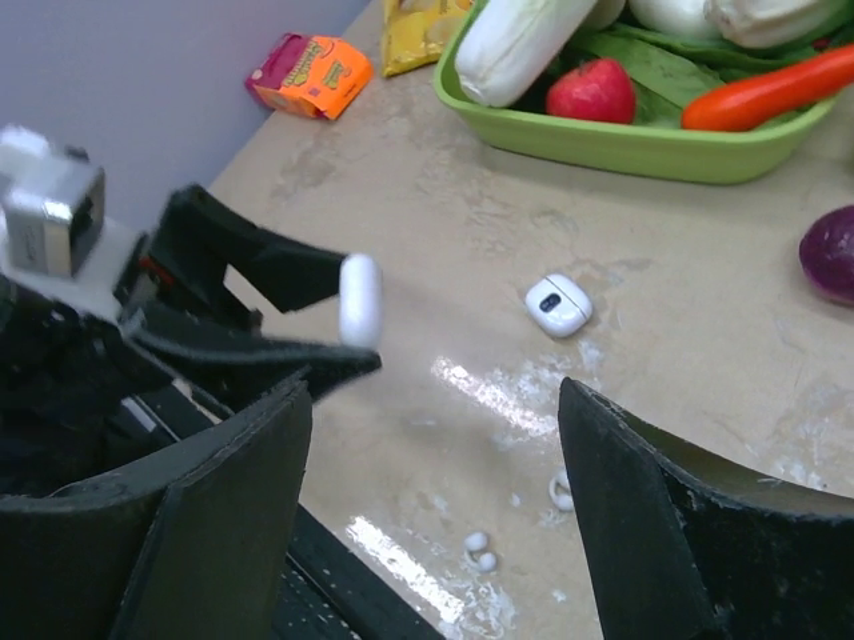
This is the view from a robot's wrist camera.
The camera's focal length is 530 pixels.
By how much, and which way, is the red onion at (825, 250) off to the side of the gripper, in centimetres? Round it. Looks like 27 cm right.
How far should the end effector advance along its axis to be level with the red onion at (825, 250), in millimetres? Roughly 187 mm.
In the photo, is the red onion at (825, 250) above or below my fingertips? The red onion at (825, 250) appears above the fingertips in the photo.
